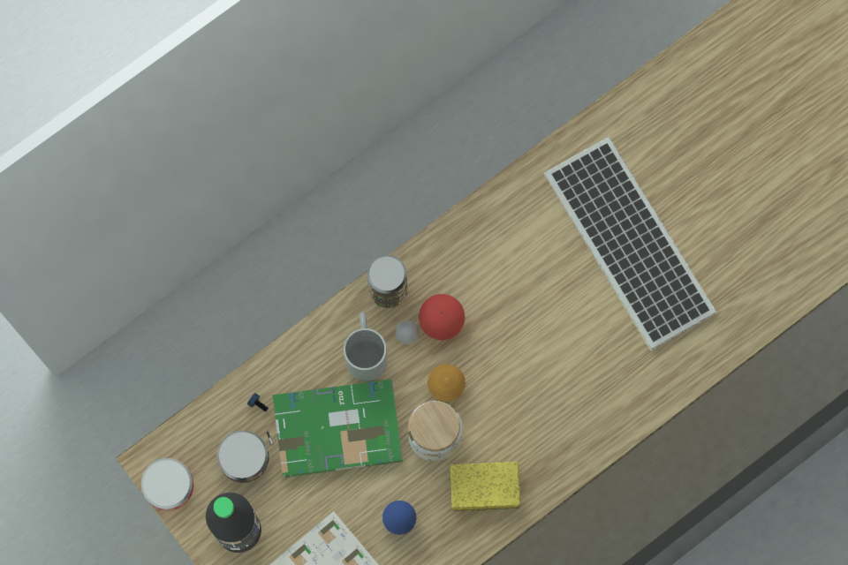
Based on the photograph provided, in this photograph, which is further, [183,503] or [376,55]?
[376,55]

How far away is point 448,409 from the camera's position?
12.711 feet

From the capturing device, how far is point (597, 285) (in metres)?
4.03

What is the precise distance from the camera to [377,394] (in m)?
3.96

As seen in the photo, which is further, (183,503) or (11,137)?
(11,137)

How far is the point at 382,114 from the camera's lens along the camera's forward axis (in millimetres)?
4674

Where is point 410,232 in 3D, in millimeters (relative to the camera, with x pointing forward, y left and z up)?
(4774, 28, 101)

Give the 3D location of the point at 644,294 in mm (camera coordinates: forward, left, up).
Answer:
(4006, -374, -20)

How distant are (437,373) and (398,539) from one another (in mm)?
284

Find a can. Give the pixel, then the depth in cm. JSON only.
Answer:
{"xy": [387, 281], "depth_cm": 390.4}

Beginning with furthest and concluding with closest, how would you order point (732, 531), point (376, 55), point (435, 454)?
1. point (732, 531)
2. point (376, 55)
3. point (435, 454)

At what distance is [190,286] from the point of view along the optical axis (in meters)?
4.75

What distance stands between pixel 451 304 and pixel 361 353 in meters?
0.18

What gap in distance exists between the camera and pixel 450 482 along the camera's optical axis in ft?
12.87

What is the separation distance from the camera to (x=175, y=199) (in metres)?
4.23

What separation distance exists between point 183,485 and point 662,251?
0.90 metres

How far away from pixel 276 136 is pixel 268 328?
548 millimetres

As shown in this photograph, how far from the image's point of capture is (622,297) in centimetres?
400.8
